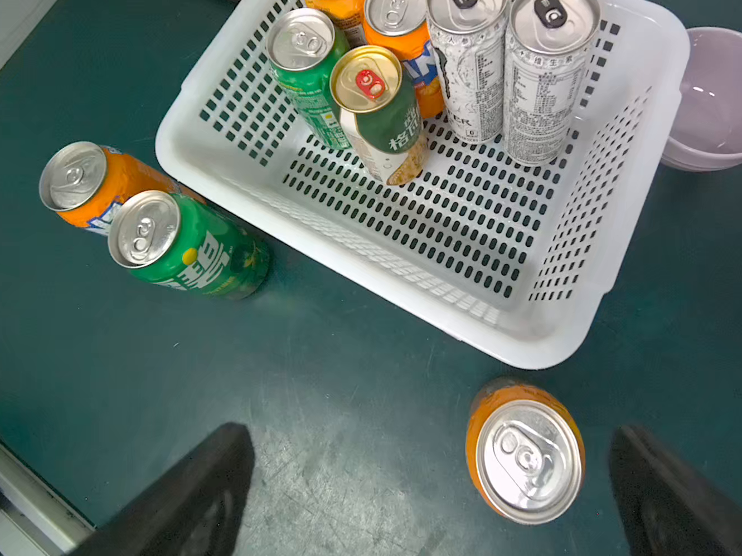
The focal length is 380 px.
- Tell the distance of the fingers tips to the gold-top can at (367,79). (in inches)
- Looks like 9.5 inches.
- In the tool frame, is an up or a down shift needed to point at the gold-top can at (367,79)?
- Go up.
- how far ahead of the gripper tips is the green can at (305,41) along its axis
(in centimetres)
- Close to 25.9 centimetres.
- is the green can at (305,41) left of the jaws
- Yes.
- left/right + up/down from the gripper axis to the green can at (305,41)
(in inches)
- The gripper should go 3.7 inches left and 3.3 inches up.
